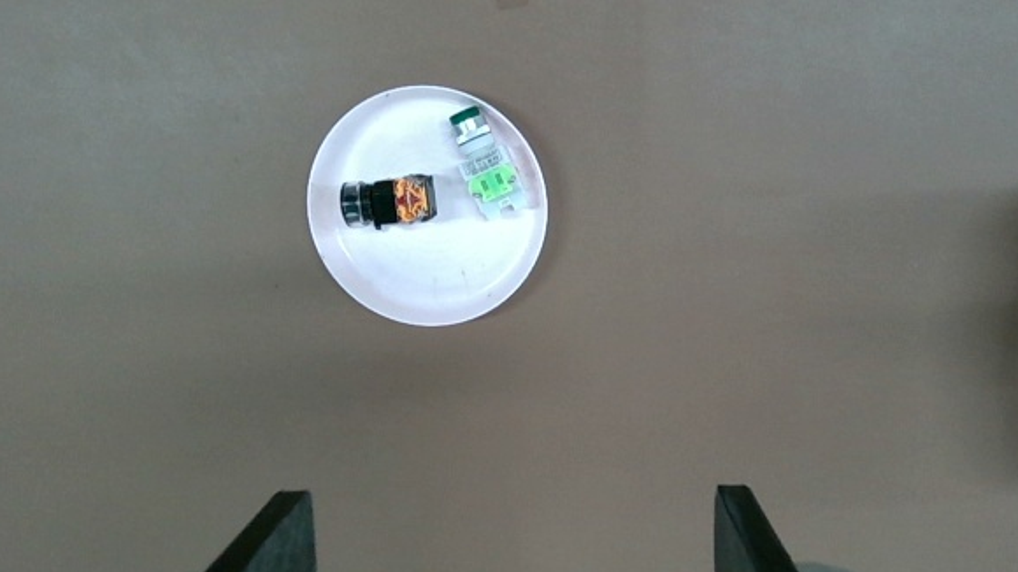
What does the white plate at (437, 272) measure across? I need it in centimeters.
Around 18.5 centimetres

What's the distance from my viewpoint to the white plate at (437, 272)? I need it in centimeters.
Around 54.5 centimetres

